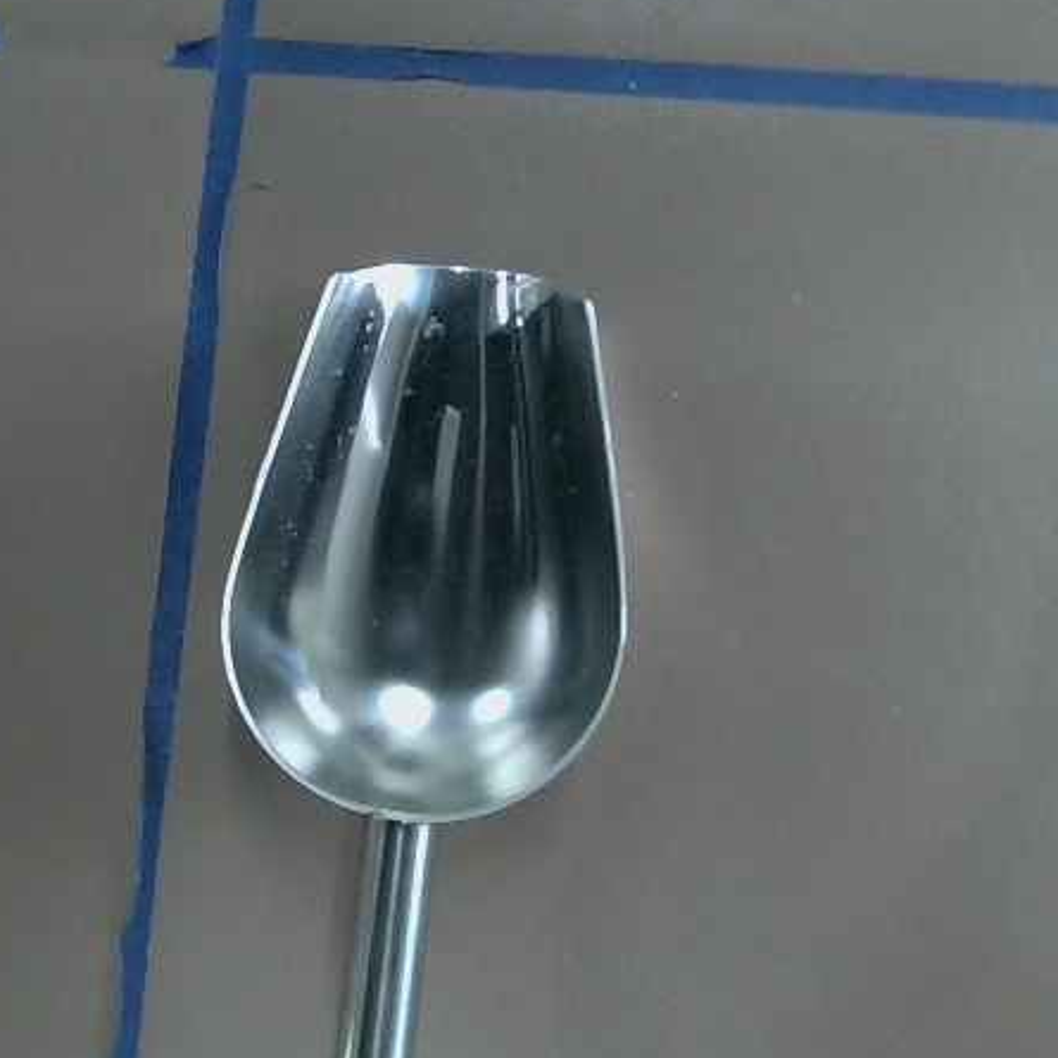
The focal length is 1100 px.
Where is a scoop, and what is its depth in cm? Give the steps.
Position in the image: (426, 593)
Edges: (231, 684), (612, 684)
Size in pixels = 612 - 231 = 381 px
True size ≈ 9.6 cm
Depth = focal length · true size / size in pixels = 1100 · 9.6 / 381 = 27.7 cm
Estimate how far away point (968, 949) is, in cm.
29.6
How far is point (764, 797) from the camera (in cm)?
30.1
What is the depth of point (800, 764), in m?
0.301
